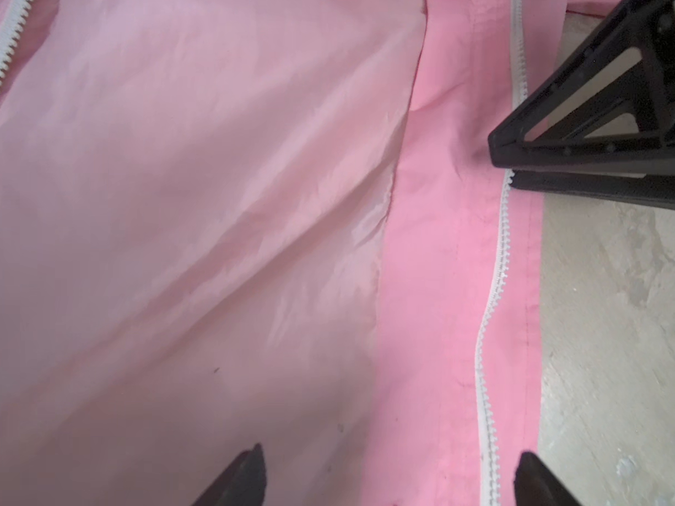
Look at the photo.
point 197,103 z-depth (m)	0.173
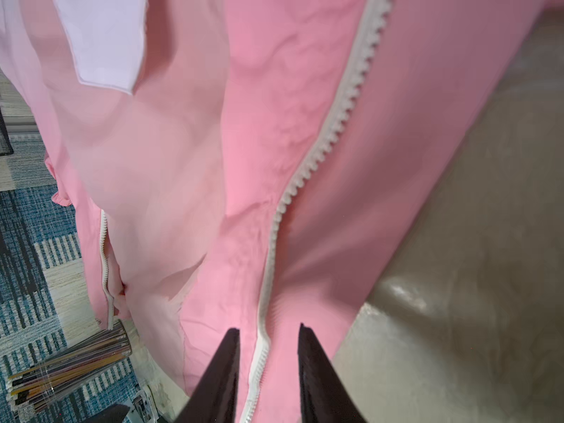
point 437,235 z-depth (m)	0.079
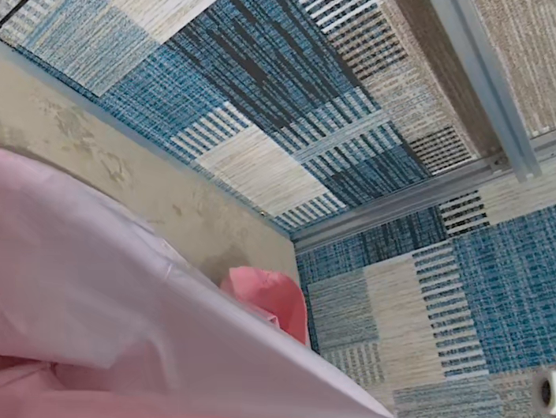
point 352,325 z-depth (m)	1.053
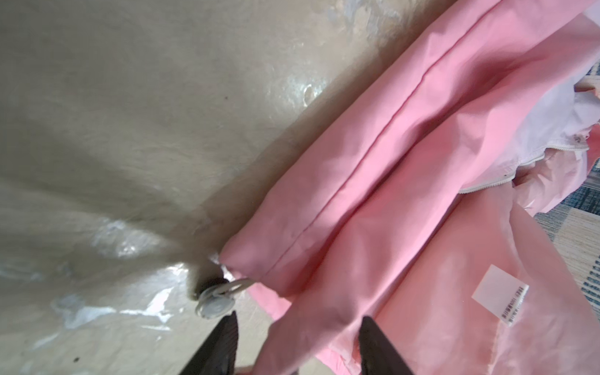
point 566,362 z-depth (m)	0.180
